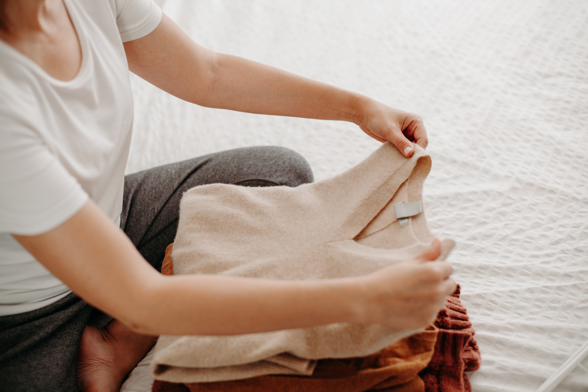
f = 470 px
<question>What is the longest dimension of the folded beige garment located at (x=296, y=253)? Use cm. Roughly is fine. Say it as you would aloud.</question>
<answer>forty-three centimetres</answer>
